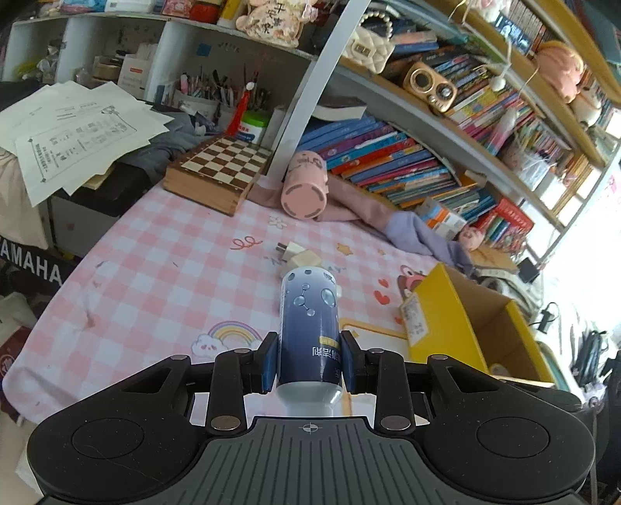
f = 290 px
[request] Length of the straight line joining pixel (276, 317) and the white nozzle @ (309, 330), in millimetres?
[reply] 246 millimetres
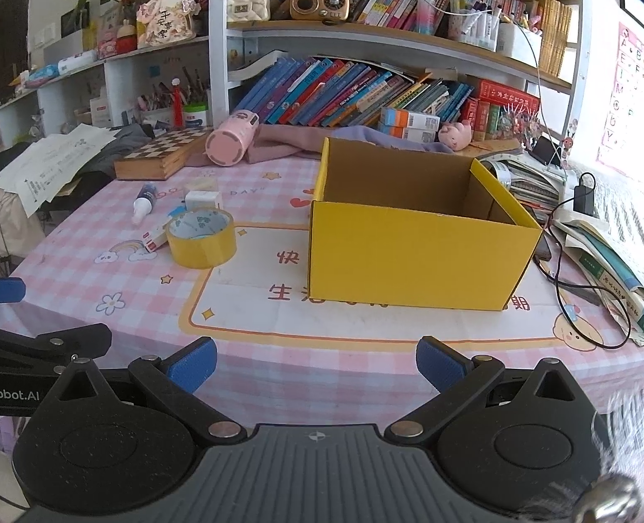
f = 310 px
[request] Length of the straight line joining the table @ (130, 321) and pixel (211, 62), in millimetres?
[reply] 629 millimetres
